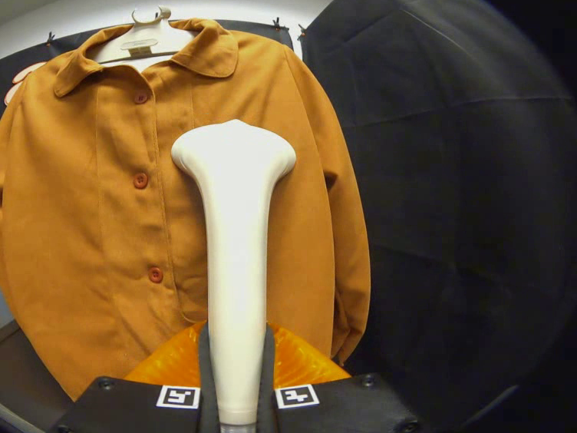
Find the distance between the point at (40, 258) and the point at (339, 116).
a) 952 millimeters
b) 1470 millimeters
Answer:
a
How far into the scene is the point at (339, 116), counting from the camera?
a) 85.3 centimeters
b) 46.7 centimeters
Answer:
a
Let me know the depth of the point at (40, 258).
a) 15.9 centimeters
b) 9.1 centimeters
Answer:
a
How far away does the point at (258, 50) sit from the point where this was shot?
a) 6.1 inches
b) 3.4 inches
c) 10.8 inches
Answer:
c
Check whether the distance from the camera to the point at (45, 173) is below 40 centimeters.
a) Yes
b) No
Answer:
a
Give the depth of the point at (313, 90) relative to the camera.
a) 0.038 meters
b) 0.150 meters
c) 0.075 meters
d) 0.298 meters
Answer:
d
